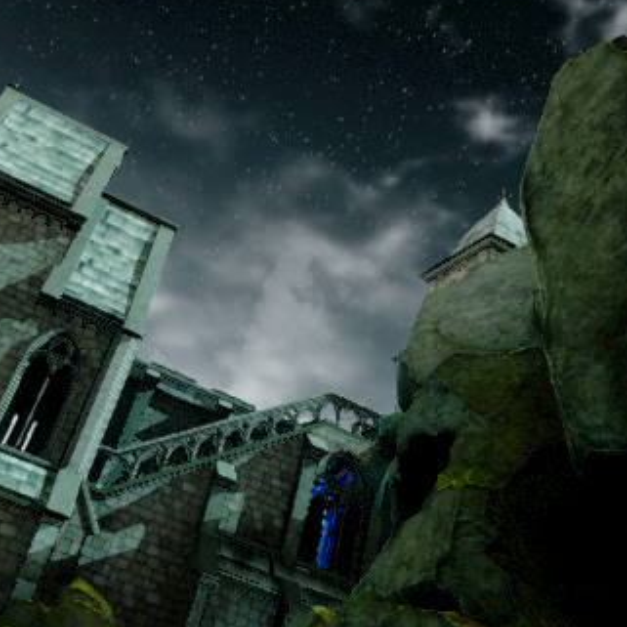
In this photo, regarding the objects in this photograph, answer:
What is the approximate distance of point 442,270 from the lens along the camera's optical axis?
37.1 metres

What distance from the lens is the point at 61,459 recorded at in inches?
758

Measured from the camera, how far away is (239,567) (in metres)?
20.8

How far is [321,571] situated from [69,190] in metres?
16.7

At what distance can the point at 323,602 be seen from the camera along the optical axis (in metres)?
21.8

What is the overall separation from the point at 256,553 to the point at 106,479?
6.11m

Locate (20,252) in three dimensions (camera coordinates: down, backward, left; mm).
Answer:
(-2159, -20795, 10453)

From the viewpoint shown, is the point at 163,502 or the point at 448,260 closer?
the point at 163,502

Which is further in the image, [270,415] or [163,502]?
[270,415]

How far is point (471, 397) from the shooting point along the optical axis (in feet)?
30.4

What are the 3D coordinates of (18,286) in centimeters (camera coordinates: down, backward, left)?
(-96, -2040, 1030)

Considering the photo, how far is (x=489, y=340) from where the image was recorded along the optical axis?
46.0 ft

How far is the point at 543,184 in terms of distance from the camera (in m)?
8.21

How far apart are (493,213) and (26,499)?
29990 mm

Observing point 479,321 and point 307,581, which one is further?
point 307,581

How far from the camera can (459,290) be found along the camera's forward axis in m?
15.7

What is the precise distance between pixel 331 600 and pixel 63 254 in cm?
1525

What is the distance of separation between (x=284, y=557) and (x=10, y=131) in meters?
19.1

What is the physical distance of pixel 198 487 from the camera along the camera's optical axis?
866 inches

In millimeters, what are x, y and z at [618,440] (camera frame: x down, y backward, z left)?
(1100, -6053, -2612)

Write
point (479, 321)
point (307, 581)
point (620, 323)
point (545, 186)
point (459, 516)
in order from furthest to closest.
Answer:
1. point (307, 581)
2. point (479, 321)
3. point (545, 186)
4. point (459, 516)
5. point (620, 323)

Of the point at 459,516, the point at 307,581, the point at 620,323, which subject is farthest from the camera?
the point at 307,581

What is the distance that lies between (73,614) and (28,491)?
403cm
